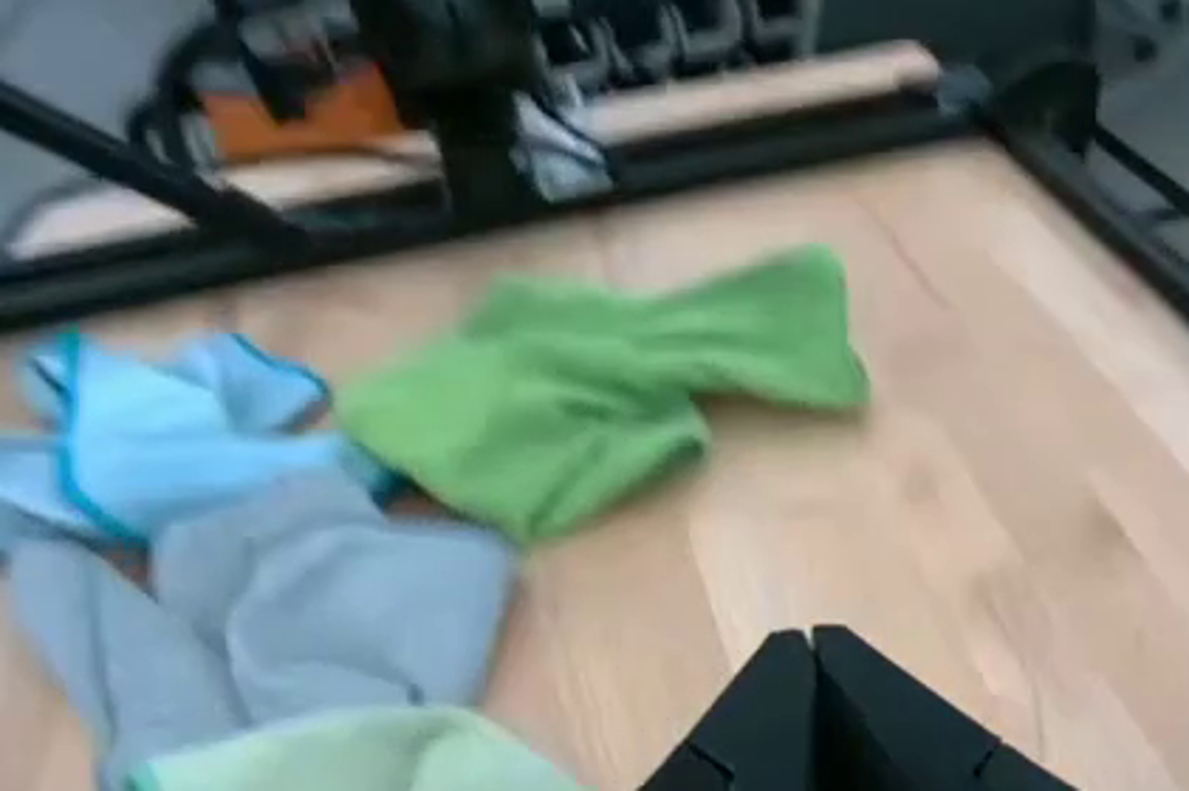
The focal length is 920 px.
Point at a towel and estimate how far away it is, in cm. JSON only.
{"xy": [532, 416], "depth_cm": 44.7}
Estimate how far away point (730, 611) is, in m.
0.40
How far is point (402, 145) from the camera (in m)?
0.74
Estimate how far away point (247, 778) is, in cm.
31.3
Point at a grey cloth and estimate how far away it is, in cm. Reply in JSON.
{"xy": [326, 605], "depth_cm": 37.5}
